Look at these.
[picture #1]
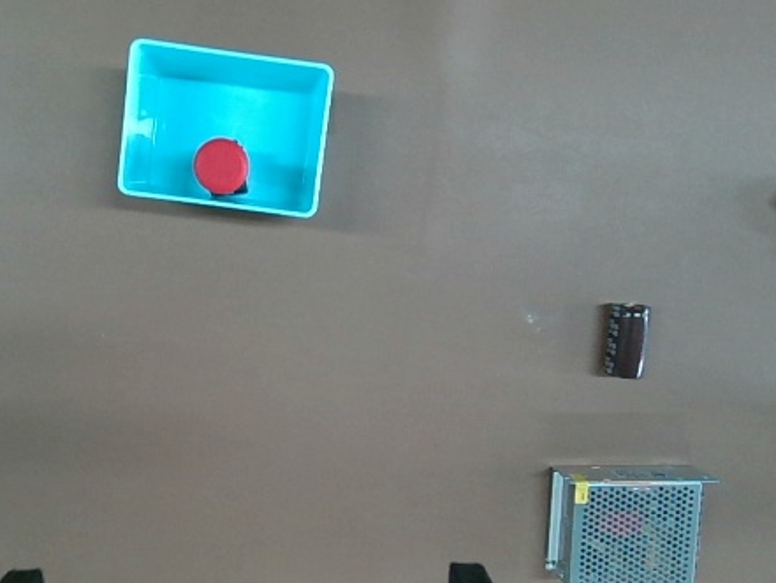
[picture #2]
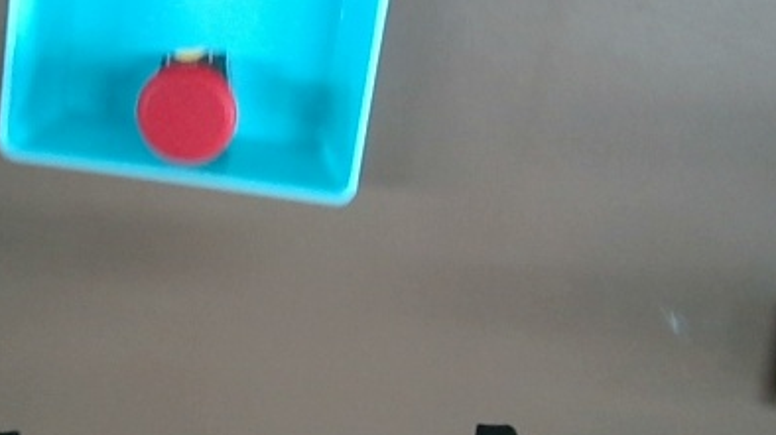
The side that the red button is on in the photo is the left.
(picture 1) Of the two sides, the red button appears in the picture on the left.
